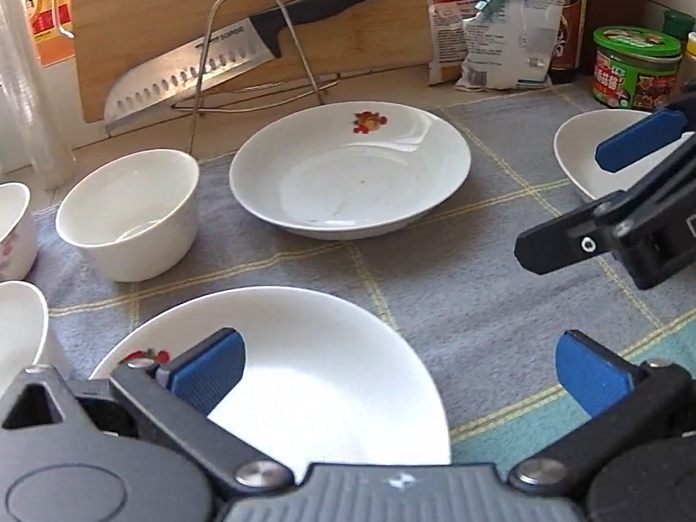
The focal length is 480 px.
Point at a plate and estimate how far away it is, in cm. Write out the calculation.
Location: (348, 169)
Edges: (229, 170), (469, 170)
Span in pixels = 469 - 229 = 240 px
Physical span ≈ 17.7 cm
Distance from the camera = focal length * physical span / span in pixels = 480 * 17.7 / 240 = 35.4 cm
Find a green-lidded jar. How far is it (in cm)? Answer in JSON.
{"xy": [636, 59], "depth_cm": 43.8}
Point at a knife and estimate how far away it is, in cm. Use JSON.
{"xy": [166, 79], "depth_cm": 39.1}
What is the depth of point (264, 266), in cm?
30.7
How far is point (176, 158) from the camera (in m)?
0.323
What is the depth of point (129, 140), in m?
0.465
